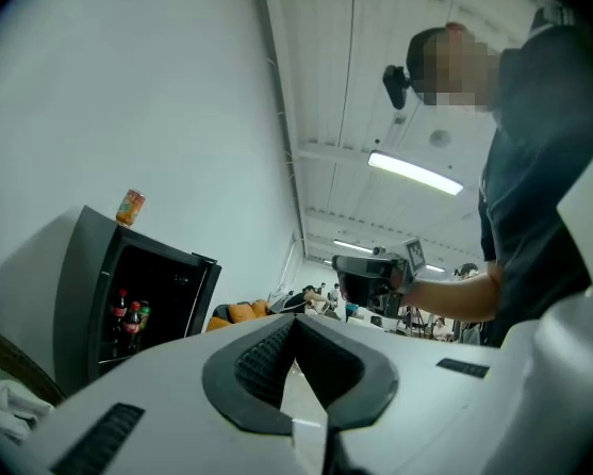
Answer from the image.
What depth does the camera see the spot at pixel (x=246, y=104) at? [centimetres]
101.6 centimetres
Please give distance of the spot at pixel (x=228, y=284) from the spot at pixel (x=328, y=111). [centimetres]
219.5 centimetres
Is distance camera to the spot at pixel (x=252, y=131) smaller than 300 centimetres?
yes
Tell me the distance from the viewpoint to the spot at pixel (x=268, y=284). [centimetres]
298.5 centimetres
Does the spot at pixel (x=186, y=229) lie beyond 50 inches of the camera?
no
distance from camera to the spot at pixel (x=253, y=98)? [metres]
1.070 metres
